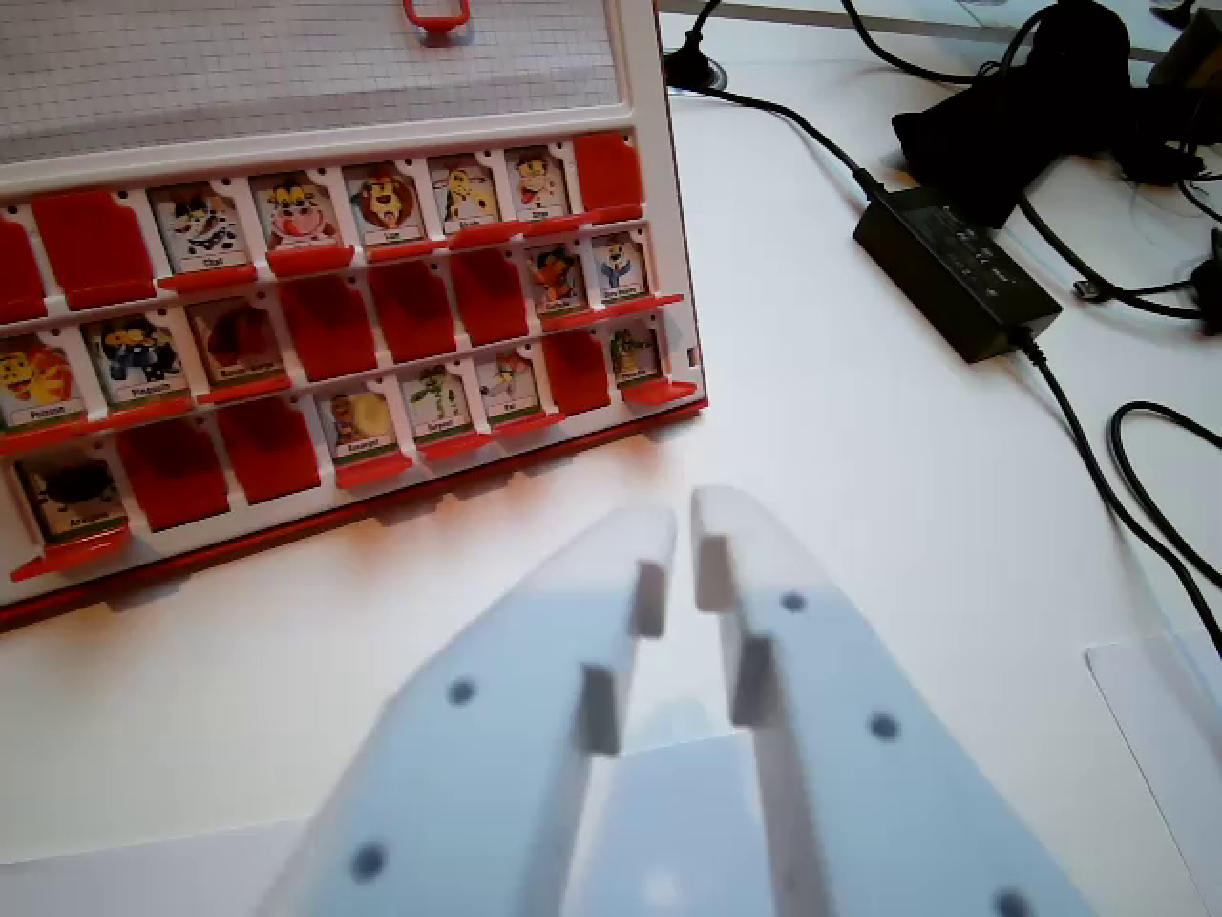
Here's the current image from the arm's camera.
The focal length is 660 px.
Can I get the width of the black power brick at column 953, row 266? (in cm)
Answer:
Approx. 6.2 centimetres
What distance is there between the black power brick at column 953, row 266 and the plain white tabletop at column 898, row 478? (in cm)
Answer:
Approx. 14.5 centimetres
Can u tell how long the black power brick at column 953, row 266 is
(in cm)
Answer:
Approx. 12.4 centimetres
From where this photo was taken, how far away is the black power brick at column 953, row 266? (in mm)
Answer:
Approx. 387 millimetres
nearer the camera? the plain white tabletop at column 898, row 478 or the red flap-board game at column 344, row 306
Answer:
The red flap-board game
